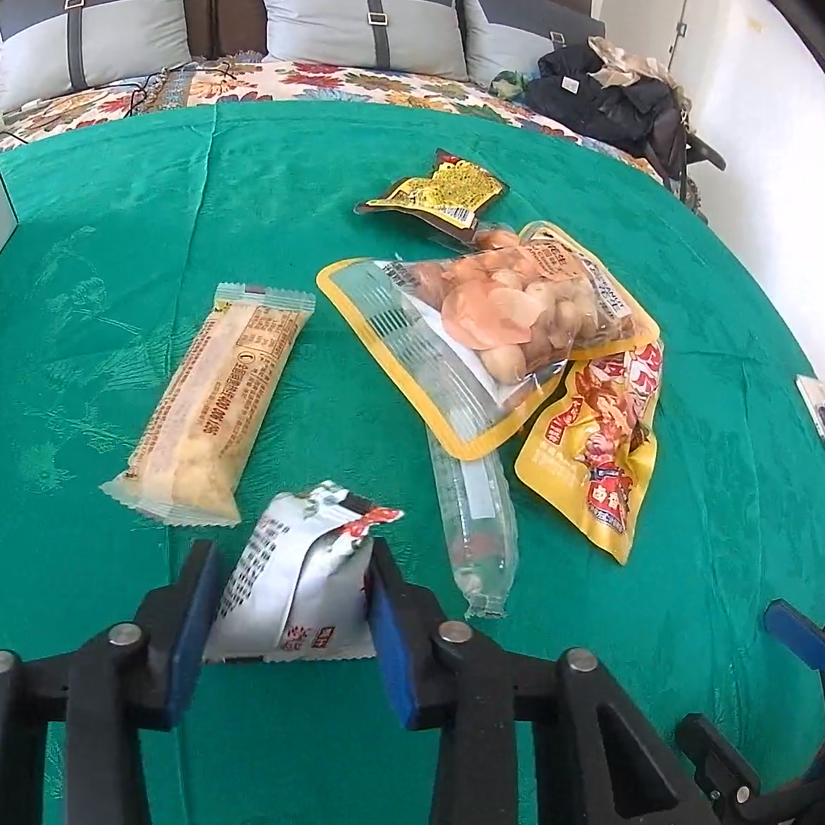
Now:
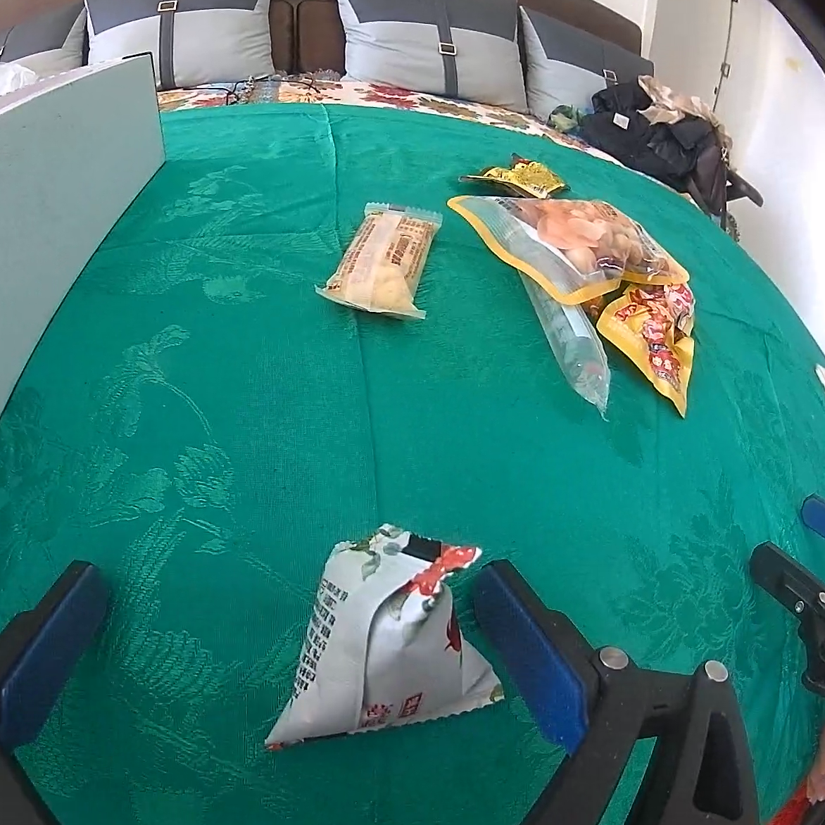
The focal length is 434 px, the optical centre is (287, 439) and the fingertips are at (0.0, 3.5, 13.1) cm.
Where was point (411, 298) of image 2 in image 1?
[230, 482]
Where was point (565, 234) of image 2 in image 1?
[483, 321]
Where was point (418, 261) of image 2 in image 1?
[256, 402]
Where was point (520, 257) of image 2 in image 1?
[411, 373]
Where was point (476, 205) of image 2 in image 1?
[357, 280]
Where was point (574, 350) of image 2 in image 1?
[464, 538]
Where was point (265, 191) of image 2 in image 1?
[105, 270]
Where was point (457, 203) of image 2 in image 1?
[330, 278]
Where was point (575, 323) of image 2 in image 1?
[475, 492]
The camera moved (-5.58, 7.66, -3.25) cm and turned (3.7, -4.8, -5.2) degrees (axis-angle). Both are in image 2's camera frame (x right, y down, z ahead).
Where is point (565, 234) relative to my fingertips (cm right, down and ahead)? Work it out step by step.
Same point in image 1: (483, 321)
Lens distortion: too large to triangulate
Depth: about 16.5 cm
Right of the camera: about 13.8 cm
Down from the camera: about -10.2 cm
Offset = (right, down, depth) - fingertips = (13.8, -10.2, 16.5) - (0.0, 3.5, 13.1) = (13.8, -13.7, 3.4) cm
Would the fingertips close on that exact spot? no
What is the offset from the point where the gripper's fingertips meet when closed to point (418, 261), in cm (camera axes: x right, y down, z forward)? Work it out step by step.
Same point in image 1: (256, 402)
Lens distortion: too large to triangulate
Depth: about 17.7 cm
Right of the camera: about 5.9 cm
Down from the camera: about -8.0 cm
Offset = (right, down, depth) - fingertips = (5.9, -8.0, 17.7) - (0.0, 3.5, 13.1) = (5.9, -11.5, 4.6) cm
Would the fingertips close on that exact spot? no
